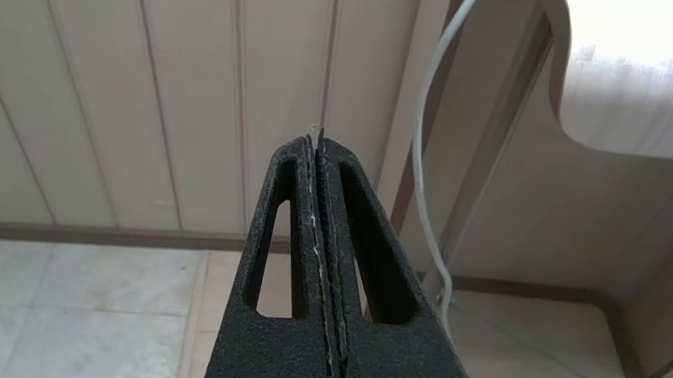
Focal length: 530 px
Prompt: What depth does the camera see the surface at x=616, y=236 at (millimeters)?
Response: 918 mm

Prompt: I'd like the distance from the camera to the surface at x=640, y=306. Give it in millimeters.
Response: 995 mm

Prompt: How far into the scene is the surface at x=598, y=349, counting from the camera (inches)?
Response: 38.2 in

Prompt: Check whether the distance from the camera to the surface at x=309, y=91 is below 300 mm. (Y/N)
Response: N

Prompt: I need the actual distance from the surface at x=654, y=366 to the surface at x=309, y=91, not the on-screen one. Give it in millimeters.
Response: 721 mm

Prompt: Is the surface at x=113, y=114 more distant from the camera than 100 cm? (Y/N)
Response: N

